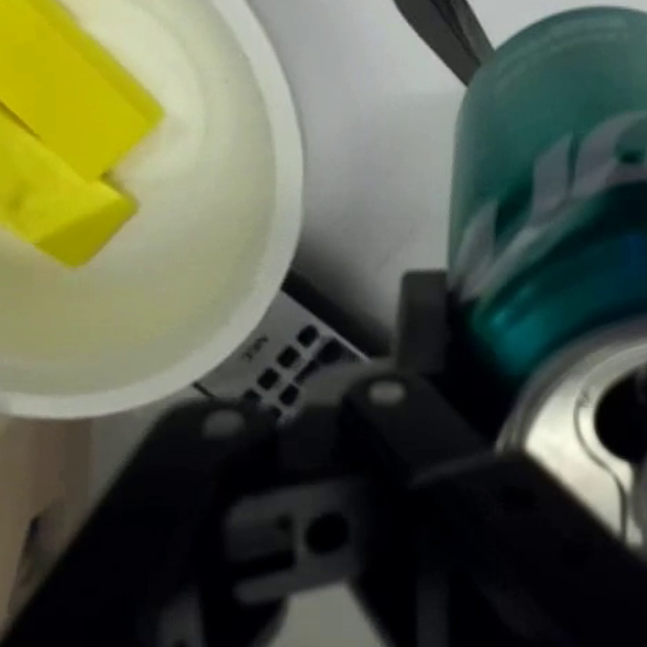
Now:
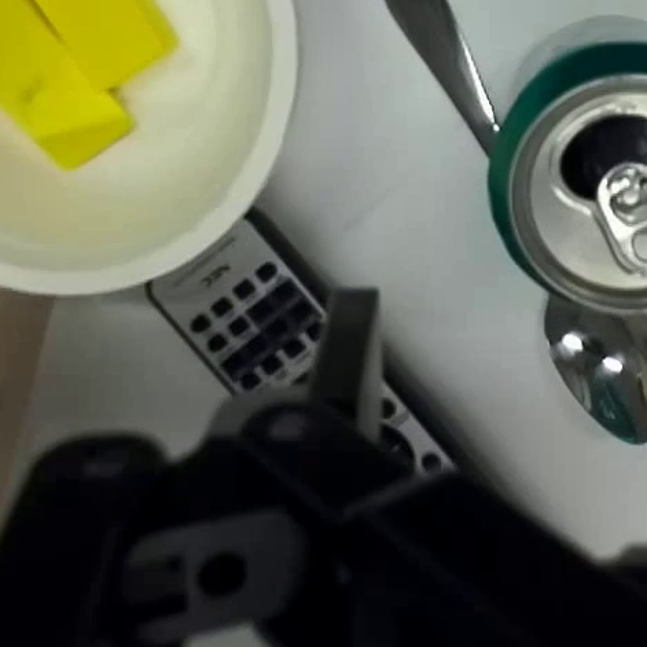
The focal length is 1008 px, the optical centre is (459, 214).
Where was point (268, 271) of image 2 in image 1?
[309, 334]
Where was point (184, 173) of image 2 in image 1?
[200, 251]
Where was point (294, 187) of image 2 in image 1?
[316, 232]
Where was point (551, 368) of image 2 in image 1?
hidden
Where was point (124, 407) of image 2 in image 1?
hidden
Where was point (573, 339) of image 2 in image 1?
out of view
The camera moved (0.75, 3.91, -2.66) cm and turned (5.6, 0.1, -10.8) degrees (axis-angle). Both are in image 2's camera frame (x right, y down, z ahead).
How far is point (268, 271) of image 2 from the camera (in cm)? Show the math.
Same point in image 1: (309, 334)
Lens distortion: small
Corrected for the turn = (309, 334) rotated by (-5.6, -0.1, 10.8) degrees = (275, 404)
Shift in y = 404 − 271 = 133 px
Pixels from centre = 404 − 214 = 190 px
Depth = (focal length × move down − pixels from centre × move ahead) ÷ shift = (1008 × 3.91 − 190 × (-2.66)) ÷ 133 = (3941.28 − (-505.4)) ÷ 133 = 4446.68 ÷ 133 = 33.4 cm
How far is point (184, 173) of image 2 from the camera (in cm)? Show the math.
Same point in image 1: (200, 251)
Lens distortion: small
Corrected for the turn = (200, 251) rotated by (-5.6, -0.1, 10.8) degrees = (185, 300)
Shift in y = 300 − 173 = 127 px
Pixels from centre = 300 − 214 = 86 px
Depth = (focal length × move down − pixels from centre × move ahead) ÷ shift = (1008 × 3.91 − 86 × (-2.66)) ÷ 127 = (3941.28 − (-228.76)) ÷ 127 = 4170.04 ÷ 127 = 32.8 cm
